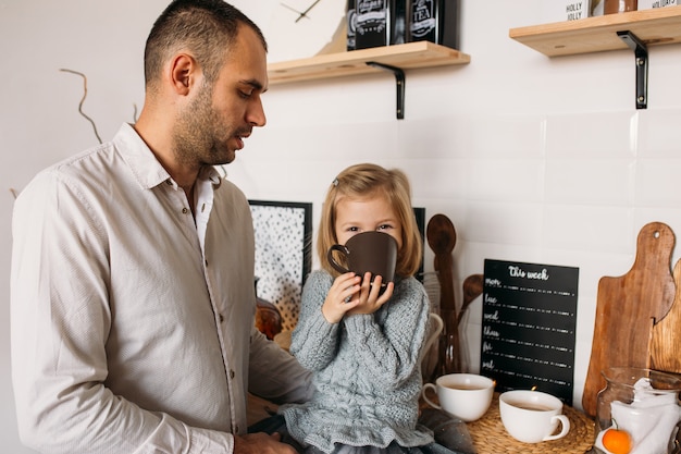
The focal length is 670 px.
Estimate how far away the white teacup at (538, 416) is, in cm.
128.7
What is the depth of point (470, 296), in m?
1.619
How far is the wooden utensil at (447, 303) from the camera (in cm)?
163.5
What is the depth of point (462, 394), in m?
1.380
